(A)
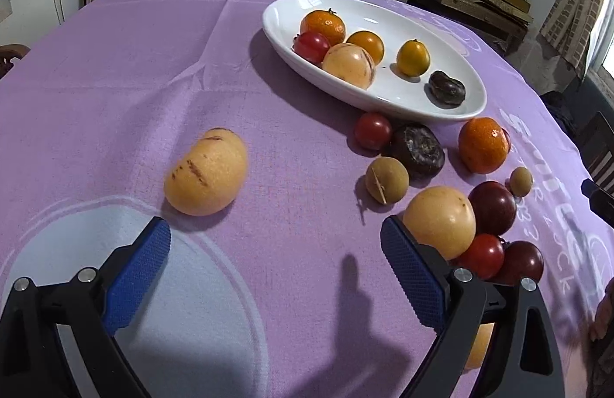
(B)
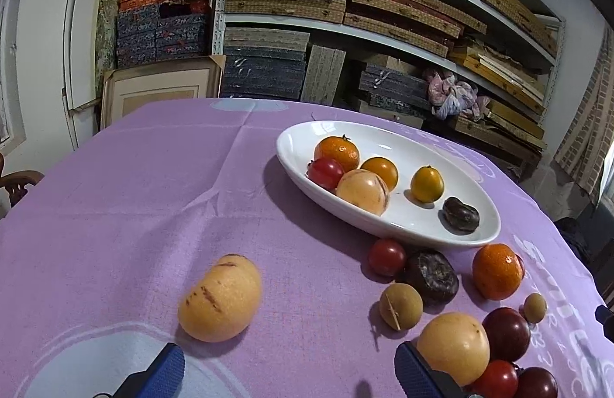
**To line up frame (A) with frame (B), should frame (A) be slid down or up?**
Down.

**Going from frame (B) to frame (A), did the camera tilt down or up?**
Down.

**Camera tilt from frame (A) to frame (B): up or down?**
Up.

